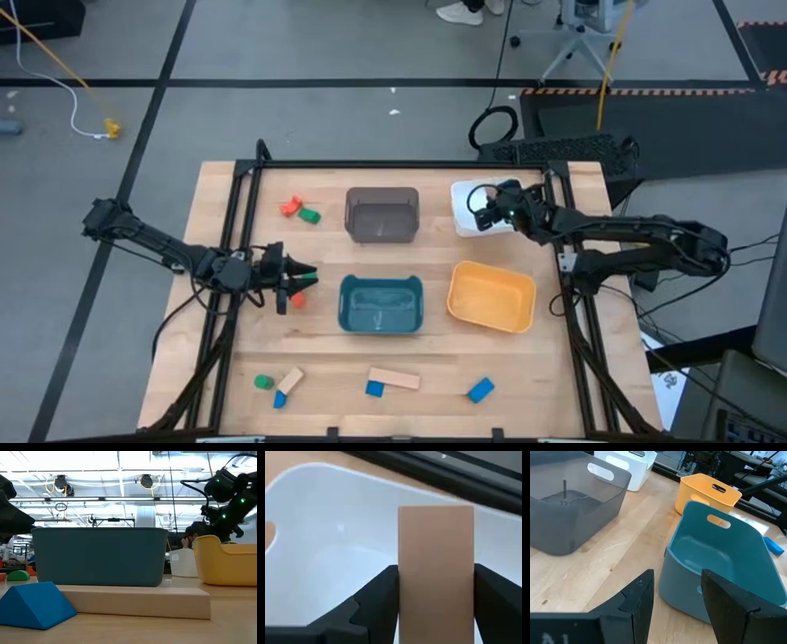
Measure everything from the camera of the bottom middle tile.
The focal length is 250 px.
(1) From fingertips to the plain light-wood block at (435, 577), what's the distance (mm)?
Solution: That's about 12 millimetres.
